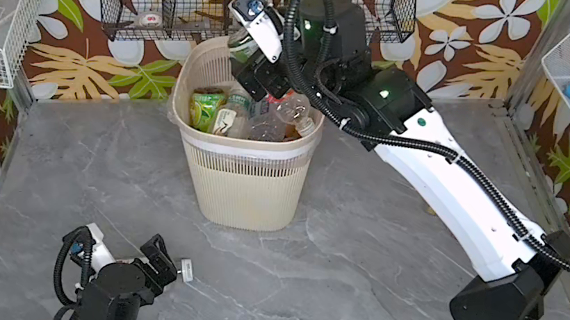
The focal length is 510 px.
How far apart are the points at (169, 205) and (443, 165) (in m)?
0.652
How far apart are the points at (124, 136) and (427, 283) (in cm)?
71.0
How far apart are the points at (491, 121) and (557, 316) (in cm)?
48.0
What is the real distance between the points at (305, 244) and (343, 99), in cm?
50.6
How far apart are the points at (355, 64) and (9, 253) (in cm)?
77.1
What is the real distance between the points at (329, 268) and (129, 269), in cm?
45.6
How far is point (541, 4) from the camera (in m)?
1.049
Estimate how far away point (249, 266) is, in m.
0.963
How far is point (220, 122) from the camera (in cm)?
84.5
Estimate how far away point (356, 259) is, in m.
0.974
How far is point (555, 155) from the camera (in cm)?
111.0
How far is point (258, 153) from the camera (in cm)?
79.1
